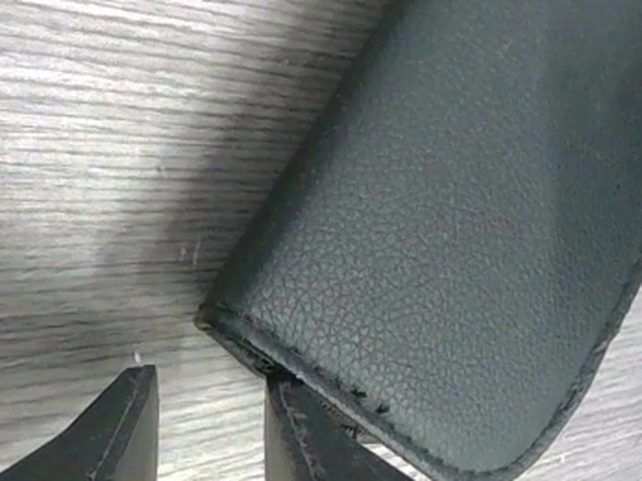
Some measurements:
the camera and the point at 539,271 less than 12 cm apart? Return a boolean. Answer: false
Where along the depth axis is the point at 178,208, counting from the camera? In cm, please. Round it. Leave out the unit. Answer: 15
The point at 563,134 from the point at 539,271, distance? In cm, please. Round it. Leave out the unit. Answer: 3
